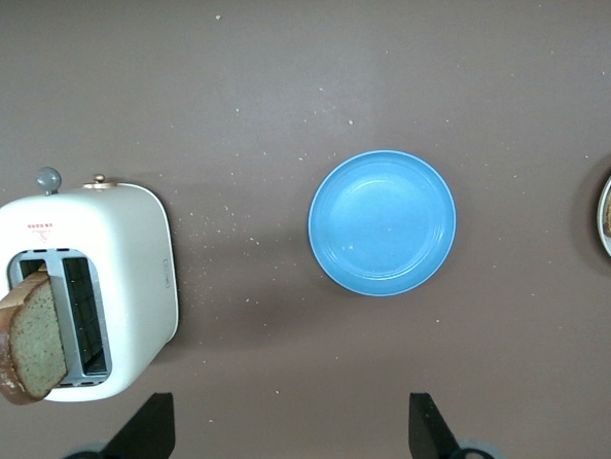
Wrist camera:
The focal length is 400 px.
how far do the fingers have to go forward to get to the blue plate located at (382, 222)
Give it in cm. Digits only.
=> 39.4
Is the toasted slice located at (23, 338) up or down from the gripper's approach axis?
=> down
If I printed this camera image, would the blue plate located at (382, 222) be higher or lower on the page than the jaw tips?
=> higher
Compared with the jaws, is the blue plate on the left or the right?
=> right
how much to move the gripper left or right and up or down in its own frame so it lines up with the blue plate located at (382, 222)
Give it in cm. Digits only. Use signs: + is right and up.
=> 9.8, 6.6
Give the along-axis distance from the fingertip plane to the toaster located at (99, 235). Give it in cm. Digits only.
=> 22.8
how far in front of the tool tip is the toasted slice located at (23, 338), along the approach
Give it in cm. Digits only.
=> 18.3
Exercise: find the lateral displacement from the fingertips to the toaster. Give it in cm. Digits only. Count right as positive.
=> -20.4
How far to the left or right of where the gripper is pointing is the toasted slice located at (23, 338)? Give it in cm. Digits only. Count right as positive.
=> -25.2
